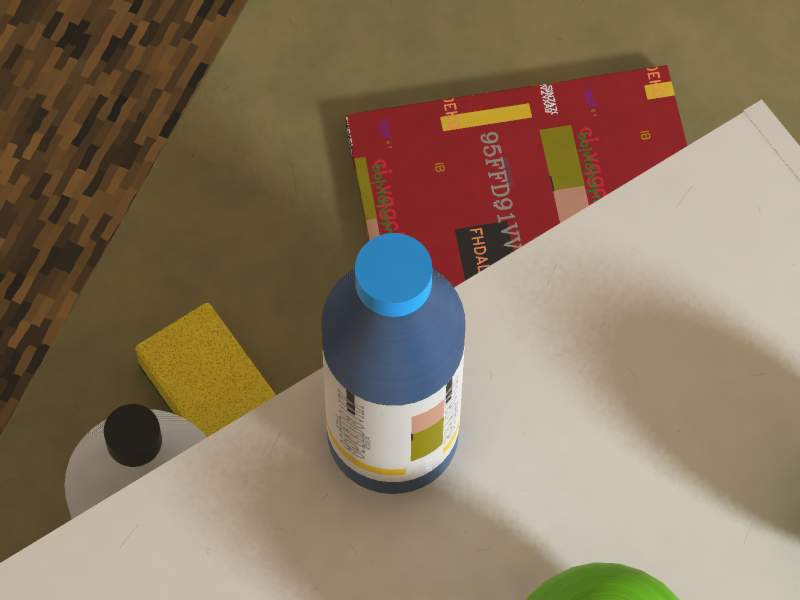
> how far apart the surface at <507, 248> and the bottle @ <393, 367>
0.75 meters.
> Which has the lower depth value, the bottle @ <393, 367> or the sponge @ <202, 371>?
The bottle.
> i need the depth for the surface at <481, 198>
1.87 meters.
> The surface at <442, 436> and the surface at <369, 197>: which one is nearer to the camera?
The surface at <442, 436>.
